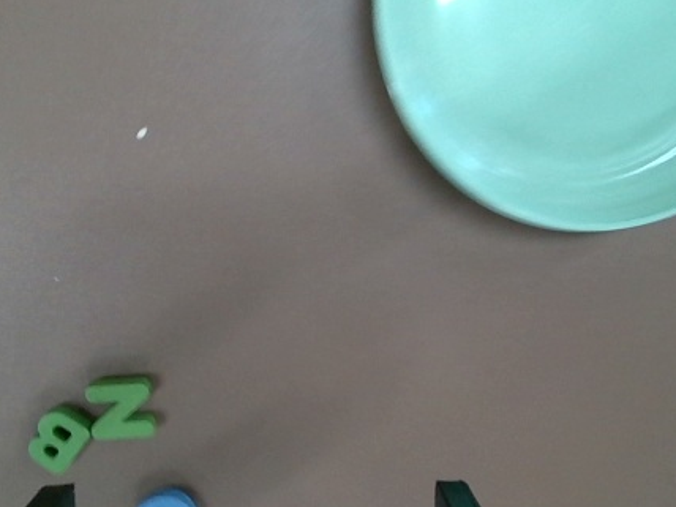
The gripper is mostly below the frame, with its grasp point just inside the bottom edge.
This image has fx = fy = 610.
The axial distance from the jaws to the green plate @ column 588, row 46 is 12.8 cm.
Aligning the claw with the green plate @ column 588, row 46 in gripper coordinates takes 14.5 cm right and 14.8 cm up.
